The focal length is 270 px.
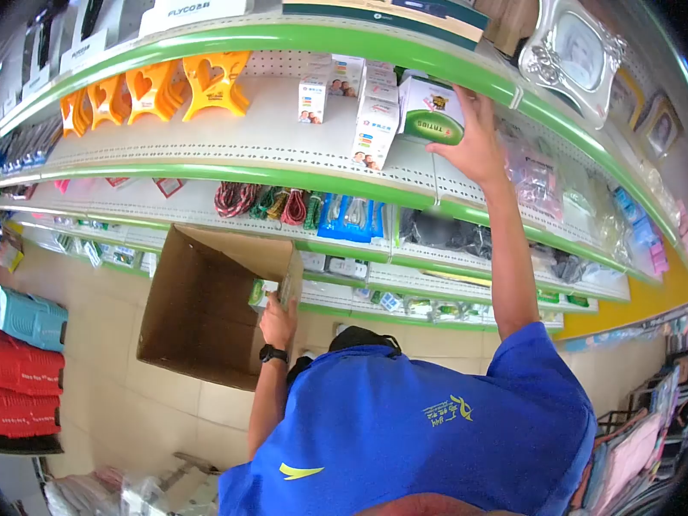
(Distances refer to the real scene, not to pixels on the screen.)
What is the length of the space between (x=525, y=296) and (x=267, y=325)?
528 mm

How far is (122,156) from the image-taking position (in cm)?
43.3

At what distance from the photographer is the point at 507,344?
310 millimetres

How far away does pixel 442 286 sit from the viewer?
4.020 feet

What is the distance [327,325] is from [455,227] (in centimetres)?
119.8

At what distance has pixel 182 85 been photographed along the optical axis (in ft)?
1.739

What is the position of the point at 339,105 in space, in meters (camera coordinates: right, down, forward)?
(-0.008, -0.366, 0.560)

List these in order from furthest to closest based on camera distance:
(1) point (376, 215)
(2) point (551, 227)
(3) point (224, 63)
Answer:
(1) point (376, 215), (2) point (551, 227), (3) point (224, 63)

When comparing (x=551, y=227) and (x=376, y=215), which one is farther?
(x=376, y=215)

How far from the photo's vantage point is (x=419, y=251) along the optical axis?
83.1 centimetres

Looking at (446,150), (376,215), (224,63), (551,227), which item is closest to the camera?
(446,150)

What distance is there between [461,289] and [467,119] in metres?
1.072

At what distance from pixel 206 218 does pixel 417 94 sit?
0.718m

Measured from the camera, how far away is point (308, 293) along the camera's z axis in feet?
4.659

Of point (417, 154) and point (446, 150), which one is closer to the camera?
point (446, 150)

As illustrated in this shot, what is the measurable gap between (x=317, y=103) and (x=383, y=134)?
0.176 m

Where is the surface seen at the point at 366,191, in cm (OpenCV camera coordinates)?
(4.1, -12.3, 48.0)

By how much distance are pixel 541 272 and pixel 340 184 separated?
3.259 ft

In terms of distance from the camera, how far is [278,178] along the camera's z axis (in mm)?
463

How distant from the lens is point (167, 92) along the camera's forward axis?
46.8cm

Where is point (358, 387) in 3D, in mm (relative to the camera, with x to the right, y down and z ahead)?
(22, 178, 333)

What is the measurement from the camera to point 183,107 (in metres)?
0.509
